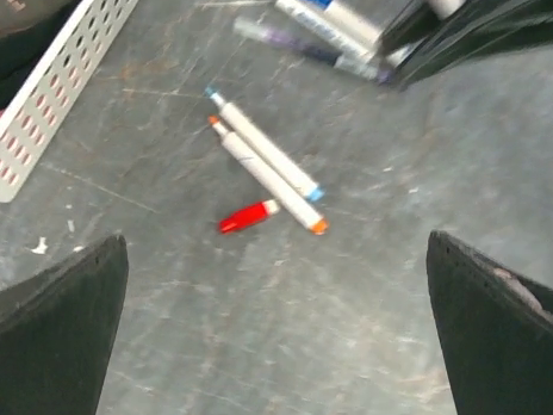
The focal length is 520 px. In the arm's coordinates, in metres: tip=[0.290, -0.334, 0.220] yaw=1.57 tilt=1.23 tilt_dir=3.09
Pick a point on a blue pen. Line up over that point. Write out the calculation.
Blue pen: at (339, 13)
Where the gripper would land: (232, 310)
Gap right in the image ≈ 0.075 m
Gap up in the image ≈ 0.219 m
Image right, in the arm's axes = (cos(yaw), sin(yaw)) = (cos(1.57), sin(1.57)) = (0.001, 1.000)
Image up, in the arm's axes = (-sin(yaw), cos(yaw)) = (-1.000, 0.001)
Move = gap right × image right + gap up × image up = 0.075 × (0.001, 1.000) + 0.219 × (-1.000, 0.001) = (-0.219, 0.075) m
New position = tip + move = (0.290, -0.334) + (-0.219, 0.075) = (0.071, -0.259) m
Distance to move = √((-0.219)² + 0.075²) = 0.231 m
Lined up before the move (within 0.02 m)? 0.231 ≥ 0.02, so no
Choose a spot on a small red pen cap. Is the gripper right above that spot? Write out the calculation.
Small red pen cap: at (261, 210)
Where the gripper would land: (232, 310)
Gap right in the image ≈ 0.017 m
Gap up in the image ≈ 0.063 m
Image right, in the arm's axes = (cos(yaw), sin(yaw)) = (cos(1.57), sin(1.57)) = (0.001, 1.000)
Image up, in the arm's axes = (-sin(yaw), cos(yaw)) = (-1.000, 0.001)
Move = gap right × image right + gap up × image up = 0.017 × (0.001, 1.000) + 0.063 × (-1.000, 0.001) = (-0.063, 0.017) m
New position = tip + move = (0.290, -0.334) + (-0.063, 0.017) = (0.227, -0.317) m
Distance to move = √((-0.063)² + 0.017²) = 0.065 m
Lined up (within 0.02 m)? 0.065 ≥ 0.02, so no
